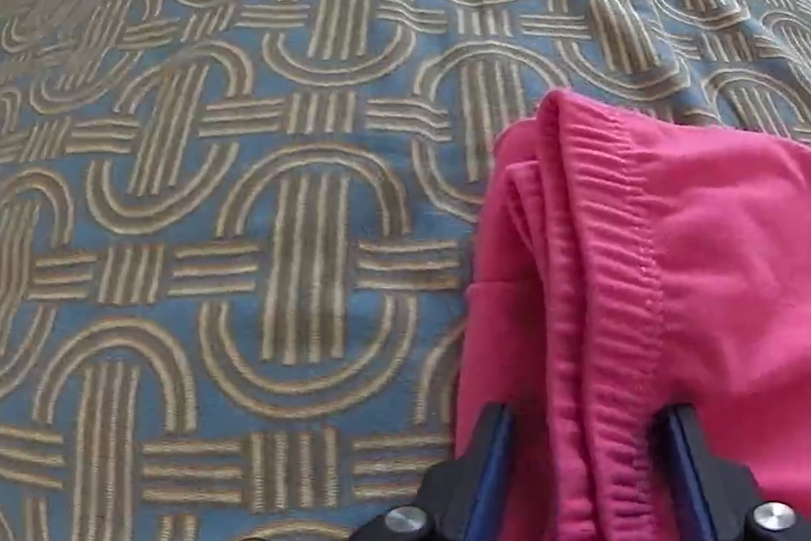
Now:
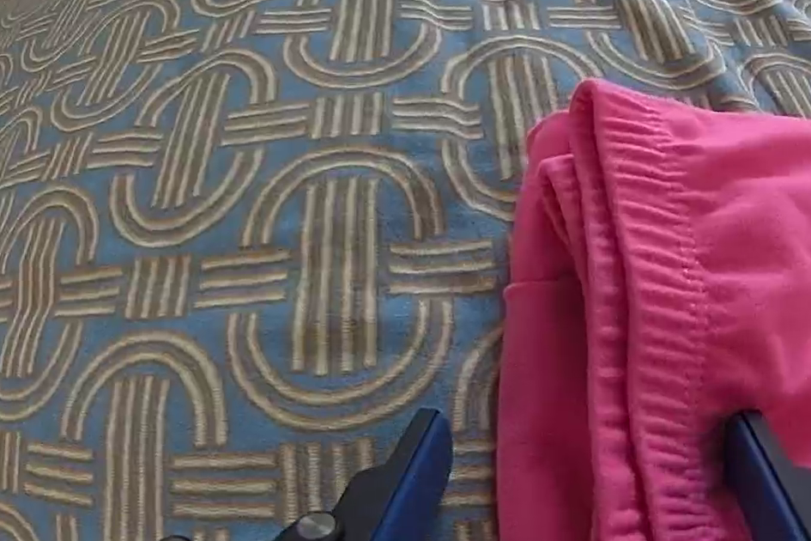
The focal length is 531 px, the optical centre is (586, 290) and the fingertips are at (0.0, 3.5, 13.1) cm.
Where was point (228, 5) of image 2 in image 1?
out of view
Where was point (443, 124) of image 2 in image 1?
[414, 125]
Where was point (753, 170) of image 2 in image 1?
[711, 179]
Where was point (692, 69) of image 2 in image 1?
[657, 82]
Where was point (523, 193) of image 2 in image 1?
[489, 197]
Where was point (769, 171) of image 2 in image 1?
[726, 181]
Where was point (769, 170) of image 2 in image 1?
[727, 180]
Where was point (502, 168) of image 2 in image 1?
[469, 171]
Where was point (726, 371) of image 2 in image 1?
[679, 368]
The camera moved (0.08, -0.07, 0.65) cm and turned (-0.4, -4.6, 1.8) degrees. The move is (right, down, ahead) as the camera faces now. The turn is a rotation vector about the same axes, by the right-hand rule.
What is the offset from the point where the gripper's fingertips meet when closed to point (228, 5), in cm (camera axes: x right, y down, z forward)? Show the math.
Same point in image 1: out of view, so can't triangulate
Depth by eye ≈ 17.0 cm
Right of the camera ≈ -15.9 cm
Down from the camera ≈ -12.7 cm
Offset = (right, down, depth) − fingertips = (-15.9, -12.7, 17.0) − (0.0, 3.5, 13.1) = (-15.9, -16.2, 3.9) cm
Between the fingers? no
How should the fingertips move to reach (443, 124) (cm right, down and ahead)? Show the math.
Same point in image 1: (414, 125)
Lens distortion: too large to triangulate
Depth by eye ≈ 17.0 cm
Right of the camera ≈ -4.9 cm
Down from the camera ≈ -5.7 cm
Offset = (right, down, depth) − fingertips = (-4.9, -5.7, 17.0) − (0.0, 3.5, 13.1) = (-4.9, -9.2, 3.9) cm
Between the fingers? no
